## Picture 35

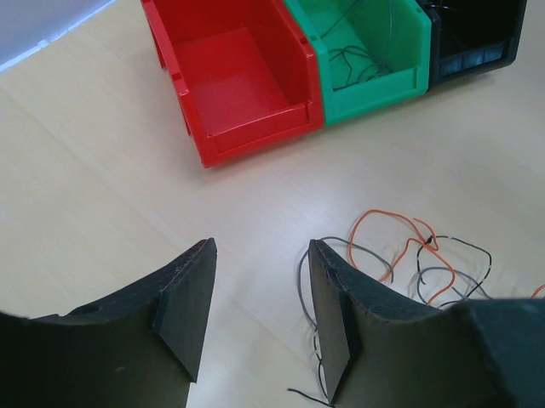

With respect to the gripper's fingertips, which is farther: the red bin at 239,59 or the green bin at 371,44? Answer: The green bin
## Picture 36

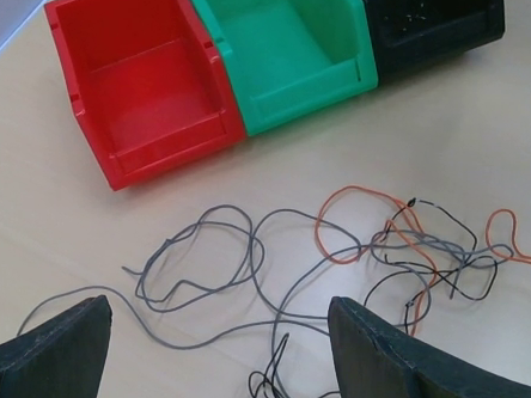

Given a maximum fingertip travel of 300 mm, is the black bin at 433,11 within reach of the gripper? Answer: Nope
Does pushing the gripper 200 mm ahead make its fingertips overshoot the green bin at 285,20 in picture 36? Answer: Nope
